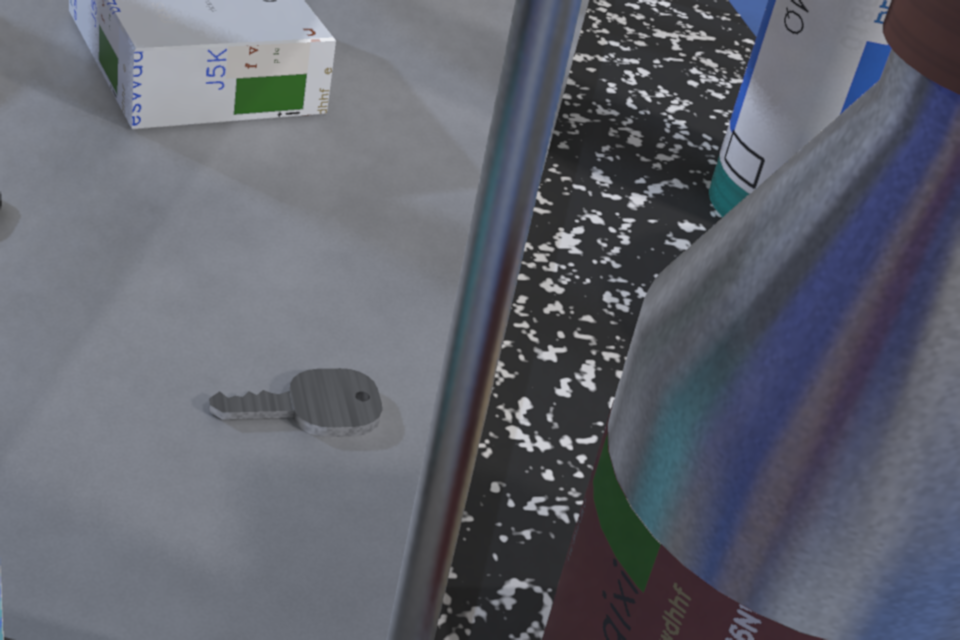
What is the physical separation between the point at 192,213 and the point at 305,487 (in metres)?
0.121

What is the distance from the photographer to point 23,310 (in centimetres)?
38.0

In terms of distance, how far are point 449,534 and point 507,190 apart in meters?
0.073

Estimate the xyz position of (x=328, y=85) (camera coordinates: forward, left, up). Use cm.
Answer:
(48.6, 5.2, 8.1)

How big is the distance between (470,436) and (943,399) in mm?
93

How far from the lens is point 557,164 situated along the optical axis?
1.653 ft

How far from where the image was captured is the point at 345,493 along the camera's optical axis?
34.6 cm

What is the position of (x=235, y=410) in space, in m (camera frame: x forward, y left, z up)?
(0.358, 0.062, -0.023)

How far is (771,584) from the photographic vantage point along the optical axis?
17.7cm

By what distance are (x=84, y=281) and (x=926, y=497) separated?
28.2cm

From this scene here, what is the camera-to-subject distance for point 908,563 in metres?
0.169

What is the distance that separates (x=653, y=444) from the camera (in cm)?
18.5

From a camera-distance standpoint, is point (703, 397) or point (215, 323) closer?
point (703, 397)

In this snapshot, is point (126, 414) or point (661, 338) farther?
point (126, 414)

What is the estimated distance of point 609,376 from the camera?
1.346 feet

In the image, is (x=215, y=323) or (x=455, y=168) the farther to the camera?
(x=455, y=168)

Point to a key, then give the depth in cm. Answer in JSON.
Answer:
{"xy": [313, 403], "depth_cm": 36.5}

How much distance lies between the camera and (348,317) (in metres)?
0.402
